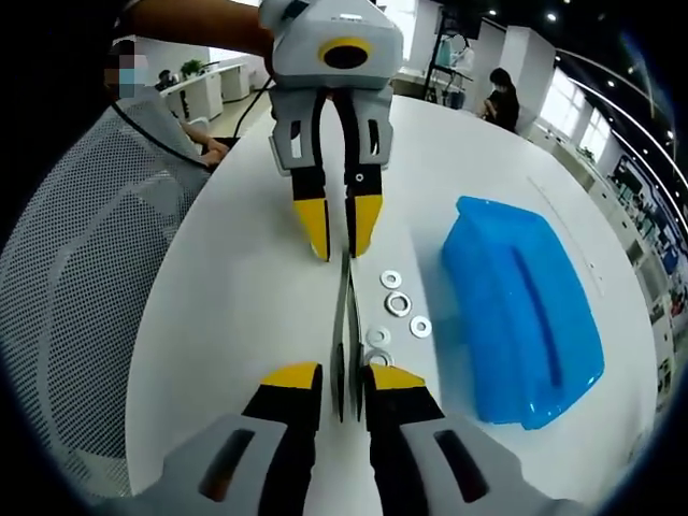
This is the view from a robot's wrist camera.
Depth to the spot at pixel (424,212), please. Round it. 9 inches
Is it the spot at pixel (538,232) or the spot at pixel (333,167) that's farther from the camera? The spot at pixel (333,167)
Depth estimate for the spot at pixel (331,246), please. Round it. 7 inches
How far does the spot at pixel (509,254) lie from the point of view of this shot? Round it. 8 inches
